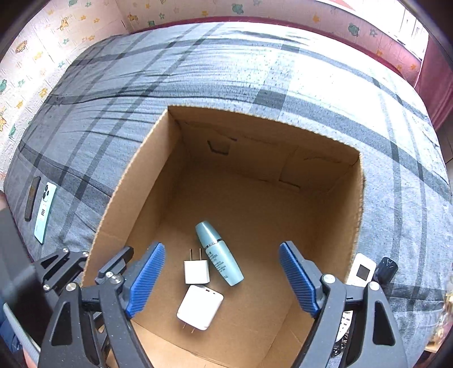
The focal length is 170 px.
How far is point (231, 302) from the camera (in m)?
0.194
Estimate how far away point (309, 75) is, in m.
0.318
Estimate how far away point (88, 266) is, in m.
0.123
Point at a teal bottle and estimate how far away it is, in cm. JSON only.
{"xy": [219, 253], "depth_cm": 19.5}
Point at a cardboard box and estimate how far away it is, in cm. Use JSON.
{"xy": [326, 226], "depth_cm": 17.8}
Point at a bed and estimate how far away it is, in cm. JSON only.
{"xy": [226, 71], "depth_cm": 34.7}
